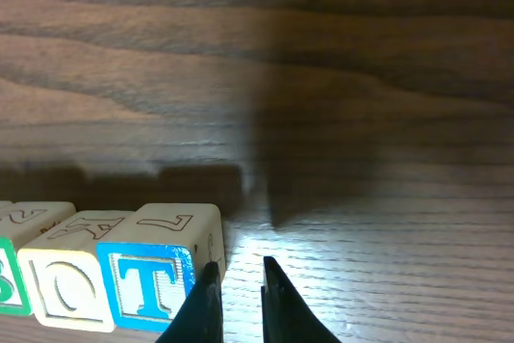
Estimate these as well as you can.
> Pushing it away from the image centre, which direction does the cube at [58, 258] go: left or right?
left
> Imagine arms parked at each side of the frame. Which arm, left or right, would need to stretch less to reach the cube at [58, 258]?
left
